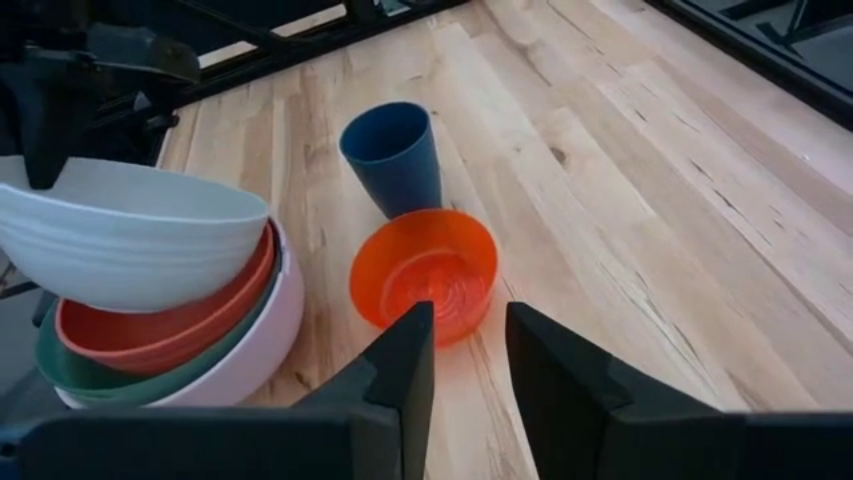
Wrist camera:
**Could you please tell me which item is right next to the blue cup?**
An orange bowl is right next to the blue cup.

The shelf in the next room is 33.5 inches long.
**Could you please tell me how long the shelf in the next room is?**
33.5 inches

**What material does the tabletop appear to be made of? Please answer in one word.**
Wood

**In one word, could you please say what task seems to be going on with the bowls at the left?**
Stacking

**How much does the wrist need to advance for the fingertips to be even with the small white bowl @ [127, 228]? Tell me briefly.**
I'd say 11.5 centimeters.

